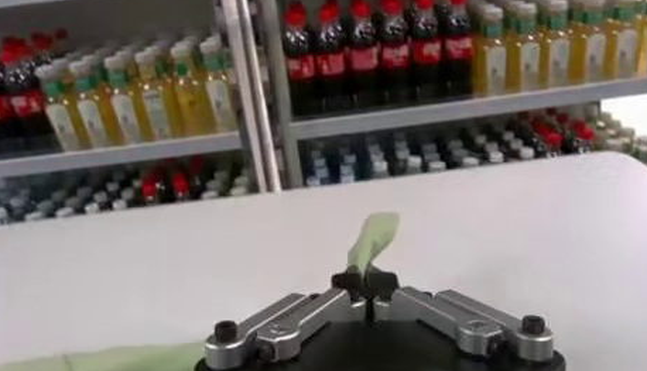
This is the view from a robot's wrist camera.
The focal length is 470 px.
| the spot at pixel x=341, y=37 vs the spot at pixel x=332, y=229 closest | The spot at pixel x=332, y=229 |
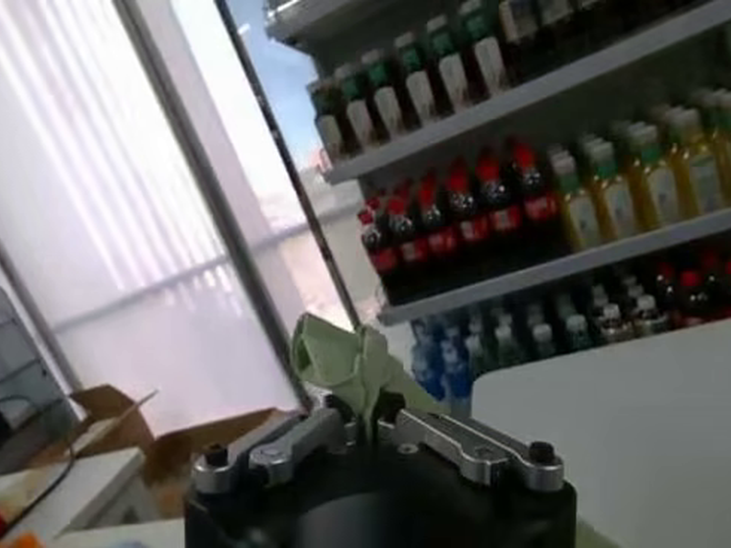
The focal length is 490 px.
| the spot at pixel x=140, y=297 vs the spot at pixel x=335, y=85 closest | The spot at pixel x=335, y=85 |
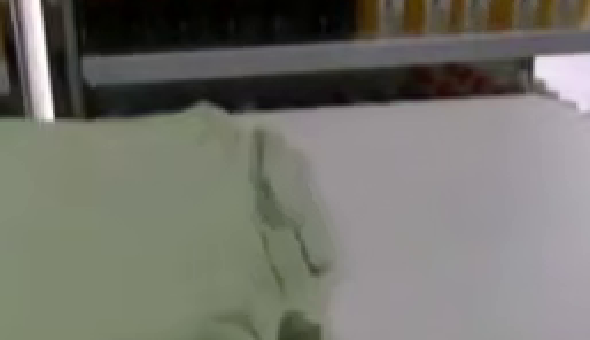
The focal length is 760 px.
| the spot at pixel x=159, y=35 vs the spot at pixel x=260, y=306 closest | The spot at pixel x=260, y=306 |
